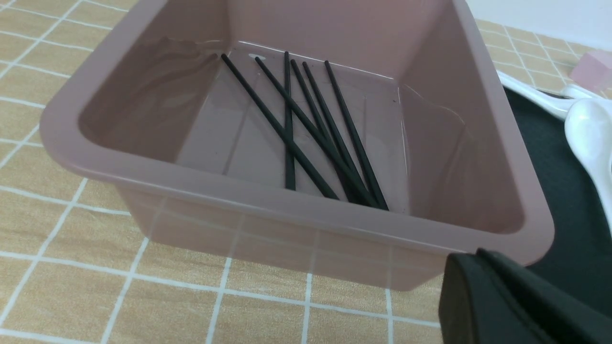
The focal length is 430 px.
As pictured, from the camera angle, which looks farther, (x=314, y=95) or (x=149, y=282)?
(x=314, y=95)

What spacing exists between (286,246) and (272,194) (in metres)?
0.060

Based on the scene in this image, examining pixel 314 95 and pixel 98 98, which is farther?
pixel 314 95

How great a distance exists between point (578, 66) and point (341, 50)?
0.315 m

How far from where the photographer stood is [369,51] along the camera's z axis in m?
0.408

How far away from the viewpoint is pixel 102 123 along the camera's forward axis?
0.198 meters

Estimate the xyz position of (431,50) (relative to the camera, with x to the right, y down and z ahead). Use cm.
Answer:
(10.5, -10.9, 37.1)

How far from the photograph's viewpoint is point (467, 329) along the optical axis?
0.091 meters

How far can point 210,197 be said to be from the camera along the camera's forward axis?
16.2 centimetres

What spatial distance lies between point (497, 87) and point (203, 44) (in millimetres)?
215

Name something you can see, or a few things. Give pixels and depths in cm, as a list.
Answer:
- box (483, 120): 26.1 cm

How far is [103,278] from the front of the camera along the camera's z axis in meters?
0.224

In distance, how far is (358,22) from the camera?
386mm

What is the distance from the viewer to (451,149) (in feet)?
0.947

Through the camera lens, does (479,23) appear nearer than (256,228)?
No

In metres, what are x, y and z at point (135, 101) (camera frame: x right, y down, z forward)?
(-0.091, -0.040, 0.229)

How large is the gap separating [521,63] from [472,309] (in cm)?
51.4

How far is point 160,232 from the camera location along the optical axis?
0.756 feet
